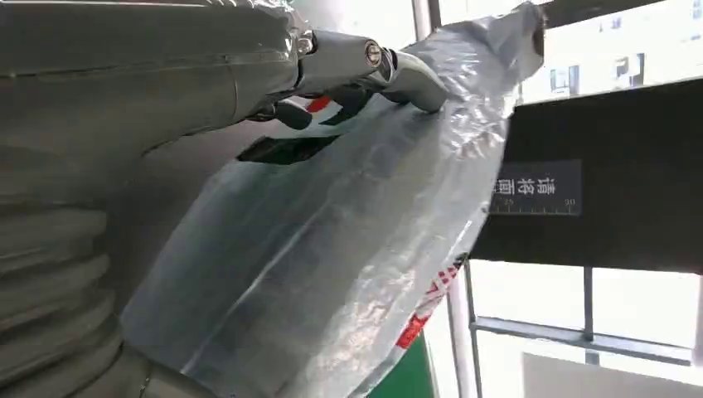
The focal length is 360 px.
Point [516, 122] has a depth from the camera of 29.6 centimeters.
